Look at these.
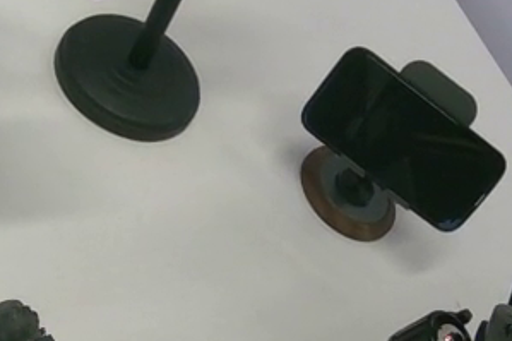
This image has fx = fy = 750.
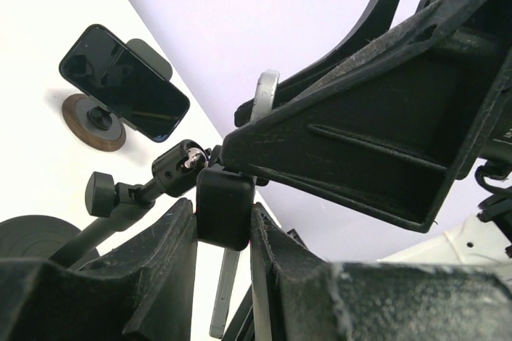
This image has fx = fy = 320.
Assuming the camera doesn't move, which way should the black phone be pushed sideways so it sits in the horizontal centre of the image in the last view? right
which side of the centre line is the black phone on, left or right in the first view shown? right
